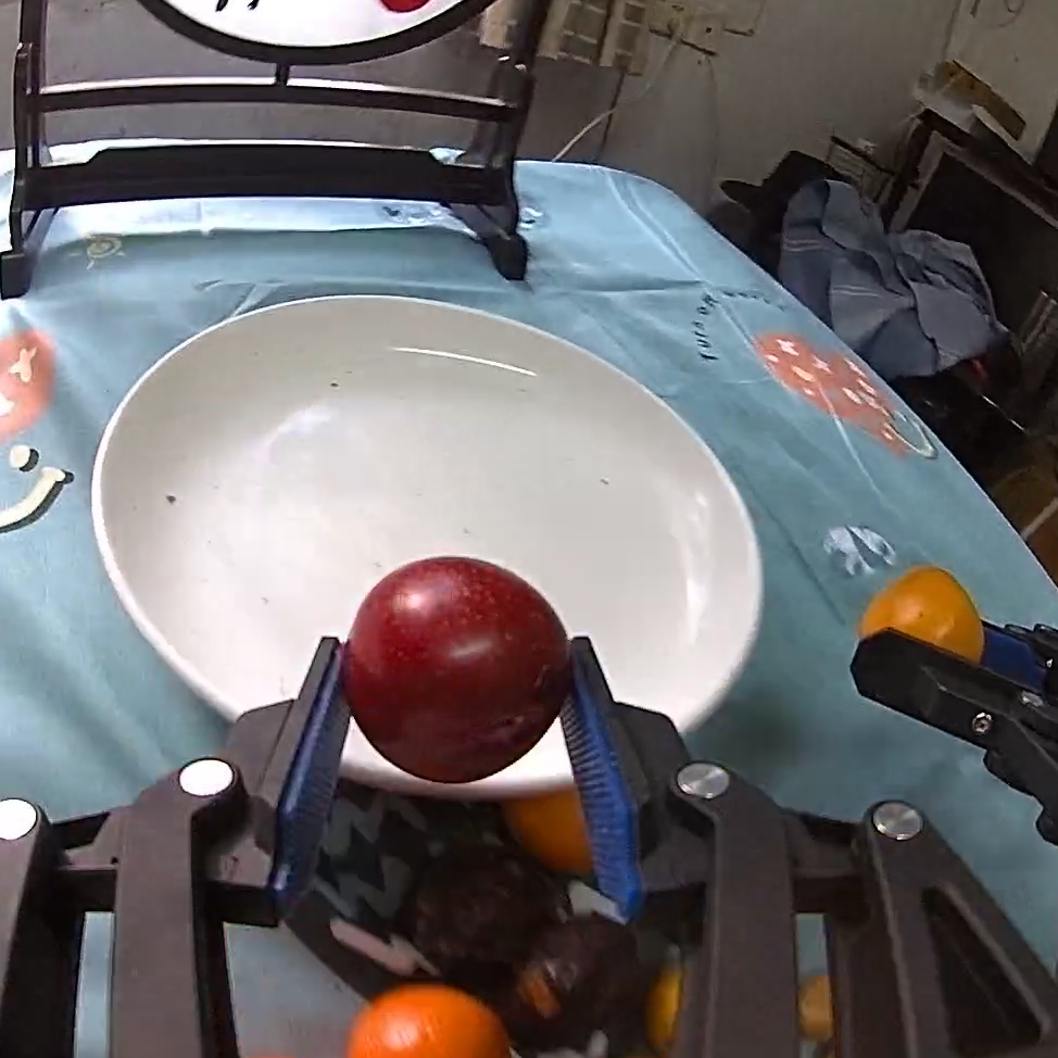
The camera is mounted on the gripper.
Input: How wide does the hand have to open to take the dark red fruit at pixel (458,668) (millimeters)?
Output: roughly 36 mm
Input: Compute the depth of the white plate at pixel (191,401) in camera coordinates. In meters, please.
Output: Maybe 0.263 m.
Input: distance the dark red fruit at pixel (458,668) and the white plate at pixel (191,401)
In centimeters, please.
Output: Around 21.0 cm, point to point.
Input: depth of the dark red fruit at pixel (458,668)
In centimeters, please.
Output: That's 9.5 cm.
